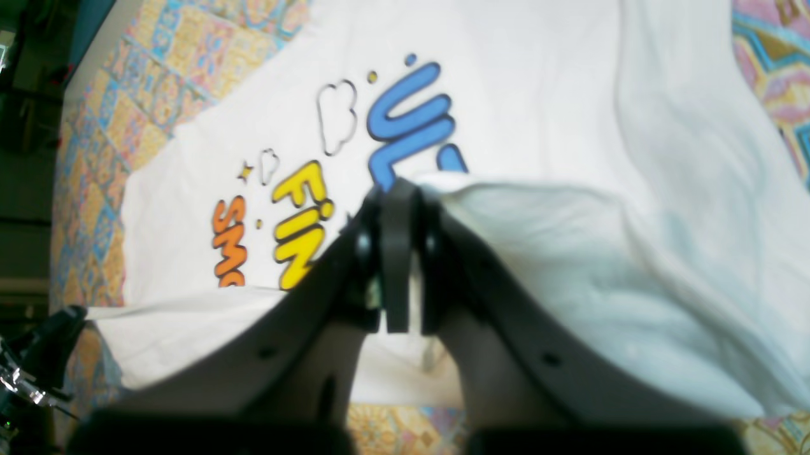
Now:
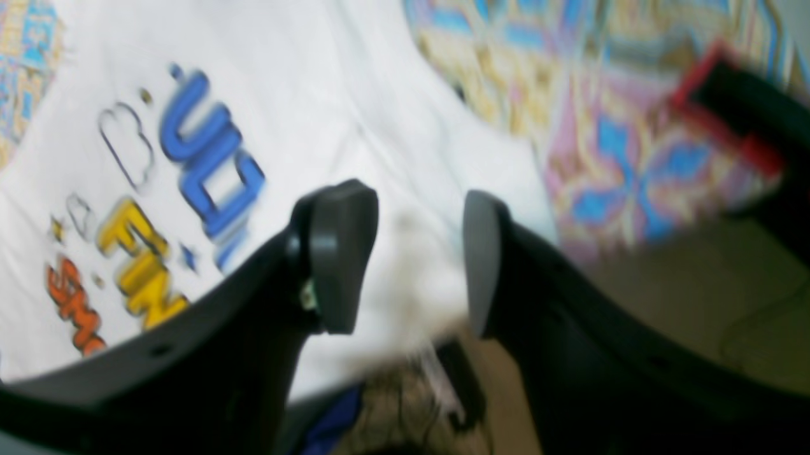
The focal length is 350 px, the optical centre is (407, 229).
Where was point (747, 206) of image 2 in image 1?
out of view
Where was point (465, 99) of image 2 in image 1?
out of view
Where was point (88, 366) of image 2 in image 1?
on the gripper
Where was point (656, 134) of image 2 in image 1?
out of view
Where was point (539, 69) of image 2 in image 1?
out of view
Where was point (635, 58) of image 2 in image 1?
out of view
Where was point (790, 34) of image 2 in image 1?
out of view
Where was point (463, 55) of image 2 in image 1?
out of view
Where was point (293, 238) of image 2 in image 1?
on the gripper
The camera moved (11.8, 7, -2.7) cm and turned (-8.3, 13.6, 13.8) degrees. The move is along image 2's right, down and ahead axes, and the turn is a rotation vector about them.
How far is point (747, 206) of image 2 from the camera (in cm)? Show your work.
Match in image 1: out of view, so can't triangulate
Estimated depth ≈ 15.6 cm
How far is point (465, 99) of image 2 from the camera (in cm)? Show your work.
Match in image 1: out of view, so can't triangulate
Estimated depth ≈ 19.1 cm
